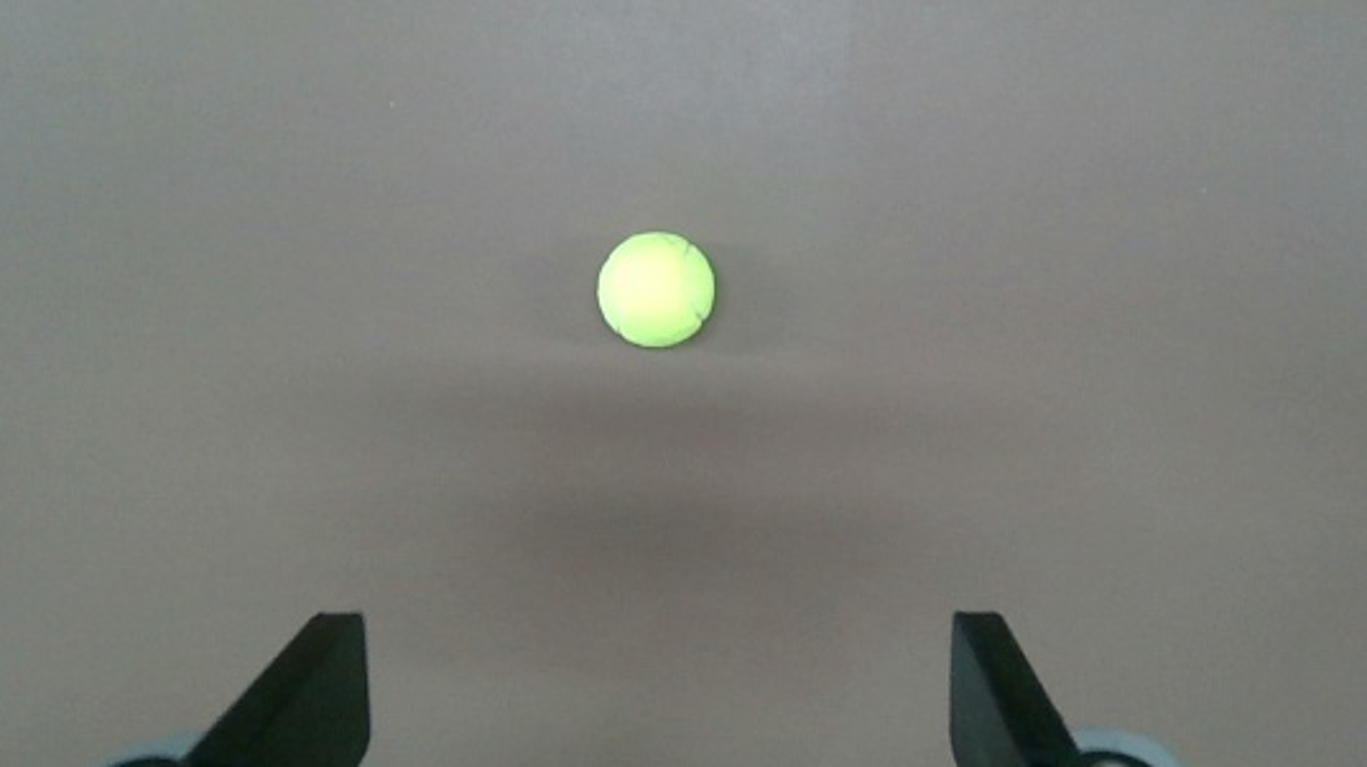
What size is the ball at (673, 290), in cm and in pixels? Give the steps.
Real span: about 6.6 cm
Edges: (598, 290), (715, 290)
Span in the image = 715 - 598 = 117 px
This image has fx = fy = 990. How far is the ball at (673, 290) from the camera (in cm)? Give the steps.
Distance from the camera = focal length * real span / span in the image = 990 * 6.6 / 117 = 55.8 cm
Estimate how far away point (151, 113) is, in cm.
58.8
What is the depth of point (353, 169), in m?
0.591
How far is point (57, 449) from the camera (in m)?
0.606
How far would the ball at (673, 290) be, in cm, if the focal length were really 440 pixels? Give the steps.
Distance from the camera = focal length * real span / span in the image = 440 * 6.6 / 117 = 24.8 cm
